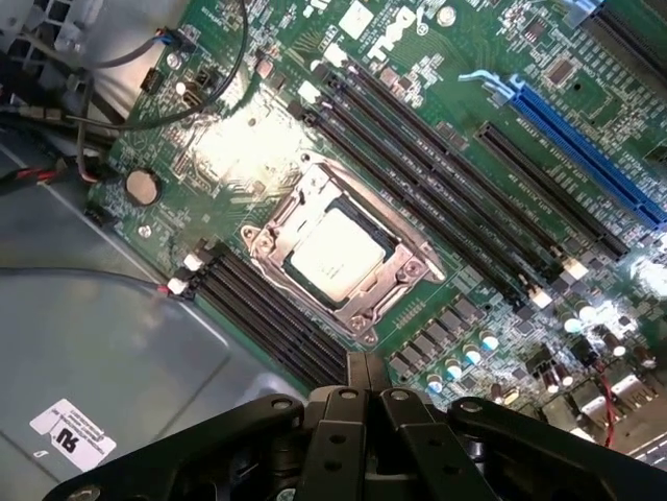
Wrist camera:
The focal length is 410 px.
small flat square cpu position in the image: (337,255)
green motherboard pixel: (490,199)
